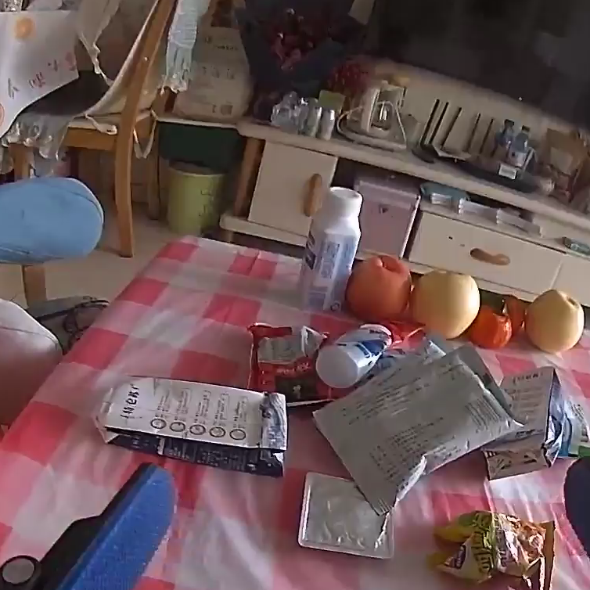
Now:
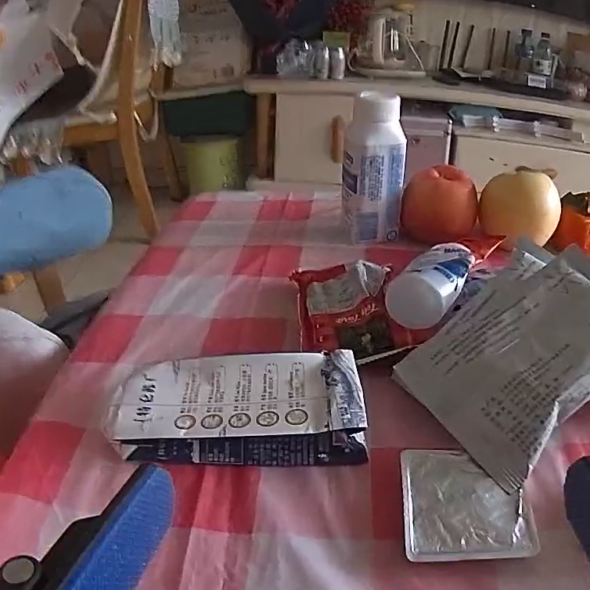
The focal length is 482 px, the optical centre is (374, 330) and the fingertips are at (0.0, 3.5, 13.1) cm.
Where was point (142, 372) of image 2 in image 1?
[130, 382]
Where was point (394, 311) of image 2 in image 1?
[321, 371]
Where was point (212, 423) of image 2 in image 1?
[177, 428]
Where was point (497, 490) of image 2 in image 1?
[370, 510]
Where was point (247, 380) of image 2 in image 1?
[206, 402]
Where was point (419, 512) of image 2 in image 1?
[311, 515]
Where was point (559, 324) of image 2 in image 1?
[439, 402]
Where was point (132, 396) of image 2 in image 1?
[120, 398]
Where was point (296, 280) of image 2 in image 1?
[252, 332]
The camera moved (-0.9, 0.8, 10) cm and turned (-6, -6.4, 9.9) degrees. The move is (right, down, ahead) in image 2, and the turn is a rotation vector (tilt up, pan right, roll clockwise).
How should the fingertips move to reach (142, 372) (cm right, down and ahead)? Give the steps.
In image 1: (130, 382)
Lens distortion: too large to triangulate
Depth by eye ≈ 24.7 cm
Right of the camera ≈ -13.0 cm
Down from the camera ≈ 2.4 cm
From the fingertips = (right, down, depth) − fingertips = (-13.0, 2.4, 24.7) − (0.0, 3.5, 13.1) = (-13.0, -1.1, 11.6) cm
Is that point where the fingertips would close? no
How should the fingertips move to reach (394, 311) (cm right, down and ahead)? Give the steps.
In image 1: (321, 371)
Lens distortion: small
With the camera's turn undone = (321, 371) rotated by (6, 6.4, -9.9) degrees = (378, 324)
Parallax in x = 378 − 394 = -16 px
Pixels from centre = 378 − 374 = 4 px
Depth = (focal length × move right − pixels from centre × move ahead) ÷ parallax = (482 × (-0.9) − 4 × 10) ÷ (-16) = (-433.8 − 40) ÷ (-16) = -473.8 ÷ (-16) = 29.6 cm
Right of the camera = (x − centre x) × depth ÷ focal length = (394 − 374) × 29.6 ÷ 482 = 1.2 cm
Down from the camera = (y − centre y) × depth ÷ focal length = (311 − 330) × 29.6 ÷ 482 = -1.2 cm
From the fingertips = (right, down, depth) − fingertips = (1.2, -1.2, 29.6) − (0.0, 3.5, 13.1) = (1.2, -4.7, 16.5) cm
Is that point where the fingertips would close? no
